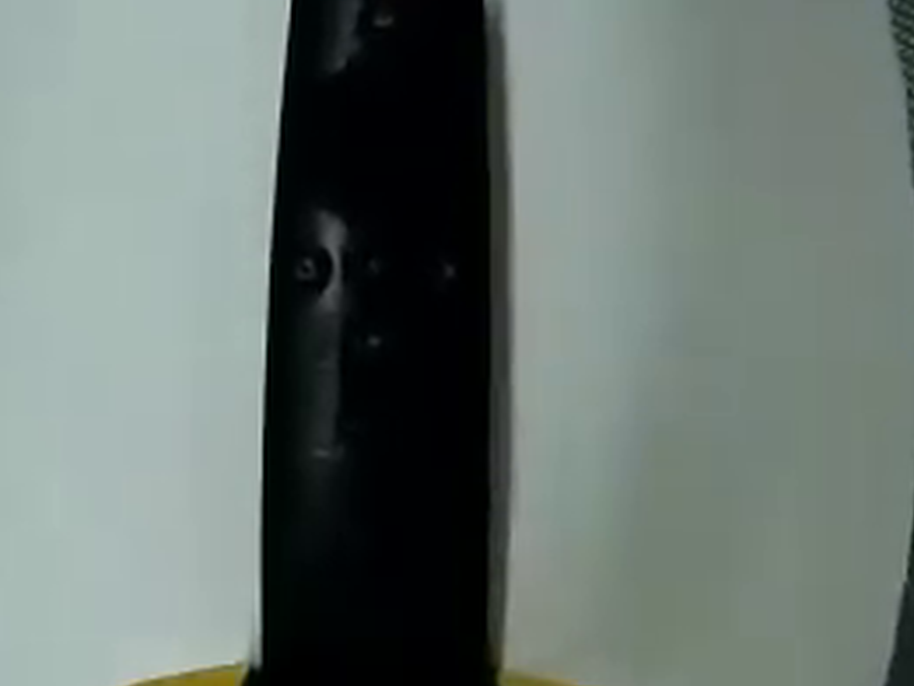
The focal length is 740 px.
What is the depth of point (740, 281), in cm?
13.2
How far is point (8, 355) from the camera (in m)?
0.14
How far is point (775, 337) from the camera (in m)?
0.13
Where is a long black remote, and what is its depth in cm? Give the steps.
Position in the image: (372, 680)
Edge pixels: (267, 357), (488, 357)
Span in pixels = 488 − 267 = 221 px
Real span ≈ 3.4 cm
Distance from the camera = focal length × real span ÷ span in pixels = 740 × 3.4 ÷ 221 = 11.4 cm
